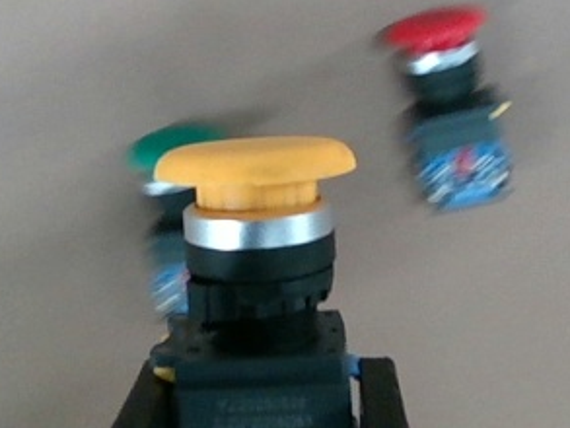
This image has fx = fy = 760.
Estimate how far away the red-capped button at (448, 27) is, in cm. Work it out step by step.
True span ≈ 4.0 cm
Edge pixels: (386, 39), (486, 20)
Apparent span = √((486 - 386)² + (39 - 20)²) = 102 px
Depth = focal length · true span / apparent span = 760 · 4.0 / 102 = 29.8 cm
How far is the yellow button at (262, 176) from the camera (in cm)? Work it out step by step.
True span ≈ 3.6 cm
Edge pixels: (154, 176), (337, 176)
Apparent span = 337 - 154 = 183 px
Depth = focal length · true span / apparent span = 760 · 3.6 / 183 = 15.0 cm
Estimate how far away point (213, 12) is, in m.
0.324
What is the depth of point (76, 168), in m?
0.341
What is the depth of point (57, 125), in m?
0.337
